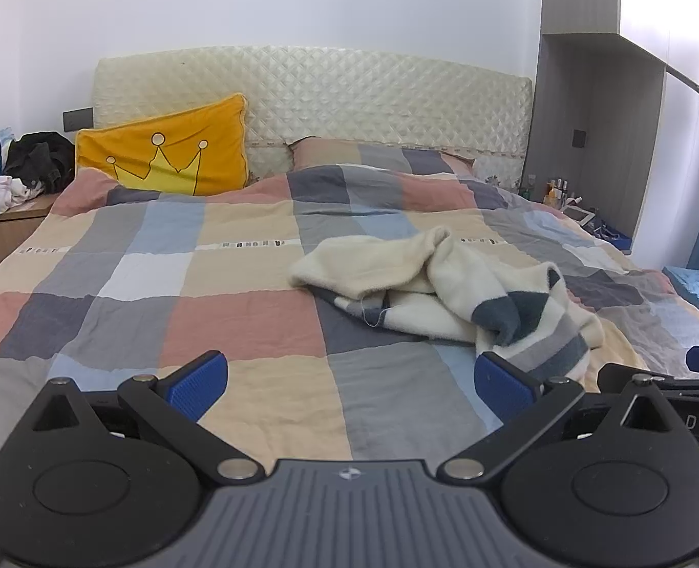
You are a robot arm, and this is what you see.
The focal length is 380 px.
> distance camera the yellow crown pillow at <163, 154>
Roughly 109.4 cm.
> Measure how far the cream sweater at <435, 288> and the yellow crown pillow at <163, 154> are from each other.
Roughly 99.0 cm.
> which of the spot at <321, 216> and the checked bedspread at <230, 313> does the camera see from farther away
The spot at <321, 216>.
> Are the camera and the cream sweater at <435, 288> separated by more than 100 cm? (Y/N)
N.
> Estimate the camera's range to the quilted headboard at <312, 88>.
Roughly 124.2 cm.
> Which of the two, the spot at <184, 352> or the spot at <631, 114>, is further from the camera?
The spot at <631, 114>.
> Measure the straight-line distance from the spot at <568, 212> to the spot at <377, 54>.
Roughly 106.6 cm.
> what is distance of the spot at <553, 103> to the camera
Roughly 142.3 cm.
